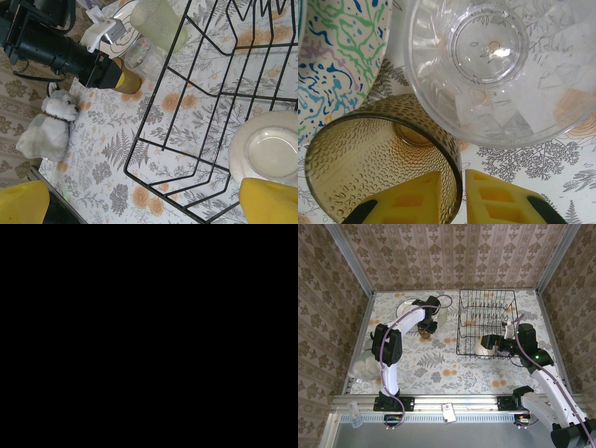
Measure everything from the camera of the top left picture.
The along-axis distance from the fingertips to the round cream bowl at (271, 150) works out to 7.6 centimeters.
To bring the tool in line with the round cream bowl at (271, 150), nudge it right.
